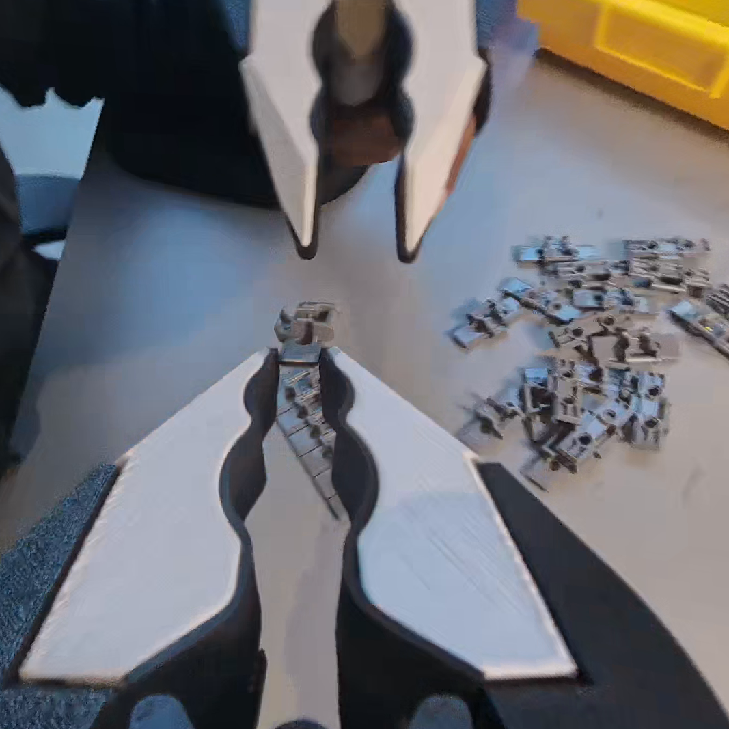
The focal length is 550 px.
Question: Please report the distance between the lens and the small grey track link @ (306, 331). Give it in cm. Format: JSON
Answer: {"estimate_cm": 15}

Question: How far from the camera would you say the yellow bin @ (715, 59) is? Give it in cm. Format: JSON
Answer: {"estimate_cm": 32}

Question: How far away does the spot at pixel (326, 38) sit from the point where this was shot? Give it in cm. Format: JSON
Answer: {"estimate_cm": 19}

